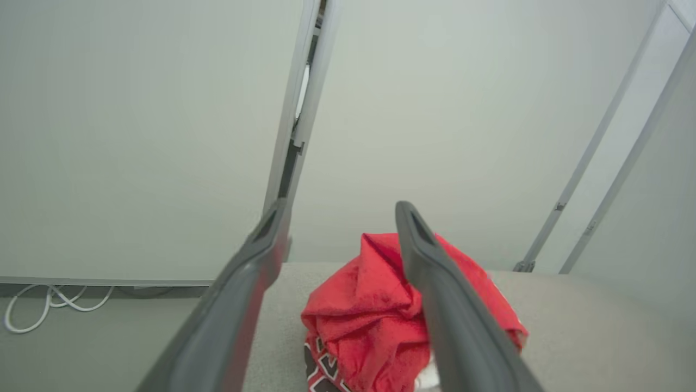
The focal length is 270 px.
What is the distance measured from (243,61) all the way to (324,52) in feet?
0.566

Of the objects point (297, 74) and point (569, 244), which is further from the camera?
point (569, 244)

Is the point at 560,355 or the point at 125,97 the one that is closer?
the point at 560,355

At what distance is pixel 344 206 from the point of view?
762 mm

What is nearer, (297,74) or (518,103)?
(297,74)

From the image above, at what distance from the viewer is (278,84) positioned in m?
0.583

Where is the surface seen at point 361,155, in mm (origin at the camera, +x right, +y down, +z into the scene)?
(45, -105, 712)

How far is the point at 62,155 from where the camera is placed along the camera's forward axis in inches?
19.90

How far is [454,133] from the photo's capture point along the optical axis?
2.525ft

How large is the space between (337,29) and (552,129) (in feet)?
2.640

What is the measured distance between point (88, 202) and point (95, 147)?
12.6cm

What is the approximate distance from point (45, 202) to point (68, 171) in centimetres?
9.0

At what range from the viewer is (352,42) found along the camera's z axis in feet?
1.933

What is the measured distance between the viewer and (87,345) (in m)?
0.554

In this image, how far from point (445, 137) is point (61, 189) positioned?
36.46 inches

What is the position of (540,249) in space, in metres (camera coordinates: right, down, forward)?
(0.862, 0.239, 1.138)

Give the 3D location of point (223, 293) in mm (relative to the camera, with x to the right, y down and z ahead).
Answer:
(-31, 25, 68)

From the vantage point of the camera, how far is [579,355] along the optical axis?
397 mm

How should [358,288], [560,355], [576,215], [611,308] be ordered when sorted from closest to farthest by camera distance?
1. [358,288]
2. [560,355]
3. [611,308]
4. [576,215]

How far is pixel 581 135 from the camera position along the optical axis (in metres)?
0.939

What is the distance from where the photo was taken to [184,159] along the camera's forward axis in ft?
1.910

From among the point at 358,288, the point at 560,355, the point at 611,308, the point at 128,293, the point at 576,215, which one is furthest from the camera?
the point at 576,215

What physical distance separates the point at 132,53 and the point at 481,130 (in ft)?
2.858
